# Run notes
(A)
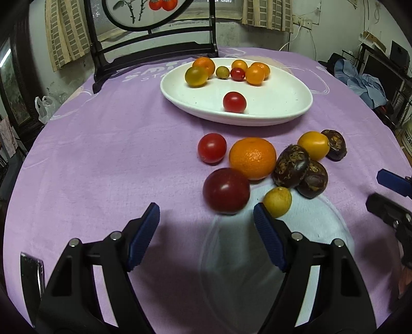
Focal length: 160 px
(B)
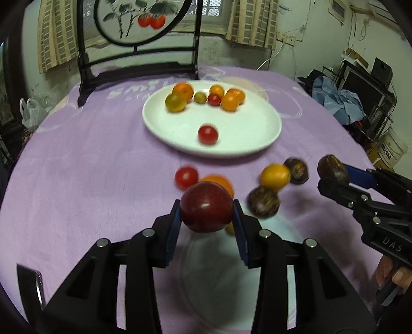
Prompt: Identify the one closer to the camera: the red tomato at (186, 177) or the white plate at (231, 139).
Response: the red tomato

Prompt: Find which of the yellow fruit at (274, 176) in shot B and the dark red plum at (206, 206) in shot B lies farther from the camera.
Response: the yellow fruit

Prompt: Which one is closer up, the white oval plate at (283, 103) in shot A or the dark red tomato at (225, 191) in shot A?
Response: the dark red tomato

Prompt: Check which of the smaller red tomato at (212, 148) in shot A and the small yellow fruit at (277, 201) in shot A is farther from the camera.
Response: the smaller red tomato

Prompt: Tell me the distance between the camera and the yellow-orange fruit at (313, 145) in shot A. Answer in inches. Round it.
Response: ~5 in

